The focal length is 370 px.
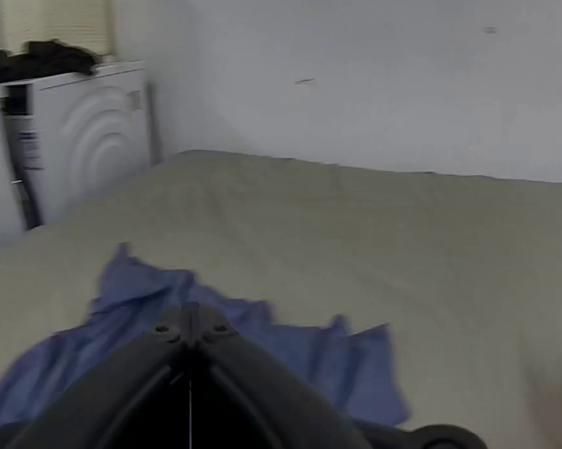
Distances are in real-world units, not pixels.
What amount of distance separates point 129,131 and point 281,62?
60.5 centimetres

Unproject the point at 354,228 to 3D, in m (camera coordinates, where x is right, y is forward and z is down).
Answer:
(0.161, 0.805, 0.013)

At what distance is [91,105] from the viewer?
0.941m

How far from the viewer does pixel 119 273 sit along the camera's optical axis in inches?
24.49

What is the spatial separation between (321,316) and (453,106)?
0.938 meters

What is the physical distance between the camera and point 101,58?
1.198m

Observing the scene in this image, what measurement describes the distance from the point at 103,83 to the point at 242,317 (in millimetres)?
863

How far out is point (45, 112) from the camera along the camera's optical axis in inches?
30.53

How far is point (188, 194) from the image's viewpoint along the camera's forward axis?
3.106 feet

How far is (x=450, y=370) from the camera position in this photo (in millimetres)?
460

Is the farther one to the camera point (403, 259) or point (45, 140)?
point (45, 140)

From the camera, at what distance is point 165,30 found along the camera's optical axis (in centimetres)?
128.7

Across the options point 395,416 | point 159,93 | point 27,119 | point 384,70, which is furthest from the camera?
point 159,93

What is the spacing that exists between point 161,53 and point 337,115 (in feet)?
2.516

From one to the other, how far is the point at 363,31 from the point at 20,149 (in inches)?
44.84

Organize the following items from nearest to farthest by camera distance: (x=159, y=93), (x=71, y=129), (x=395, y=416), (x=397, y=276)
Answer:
(x=395, y=416) < (x=397, y=276) < (x=71, y=129) < (x=159, y=93)

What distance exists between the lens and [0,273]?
0.579 meters

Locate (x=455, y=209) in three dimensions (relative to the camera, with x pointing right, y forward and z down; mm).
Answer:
(443, 881, -19)

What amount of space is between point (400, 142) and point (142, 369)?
129.4cm

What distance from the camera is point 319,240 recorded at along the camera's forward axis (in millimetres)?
759

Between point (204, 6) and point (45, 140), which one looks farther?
point (204, 6)

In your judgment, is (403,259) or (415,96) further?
(415,96)

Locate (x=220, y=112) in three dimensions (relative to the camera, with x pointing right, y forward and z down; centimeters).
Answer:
(-23.5, 139.0, -44.3)
